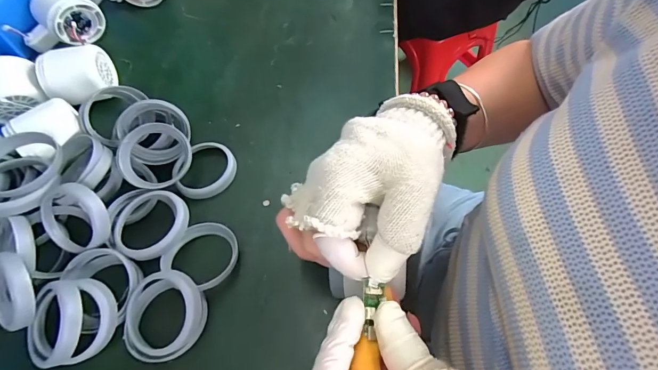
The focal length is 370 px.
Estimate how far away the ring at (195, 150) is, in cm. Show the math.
Endpoints: (176, 181), (233, 181)
Actual size ~ 5.5 cm
Size in pixels = 233 - 176 = 57 px
Distance = focal length * actual size / size in pixels = 370 * 5.5 / 57 = 35.7 cm
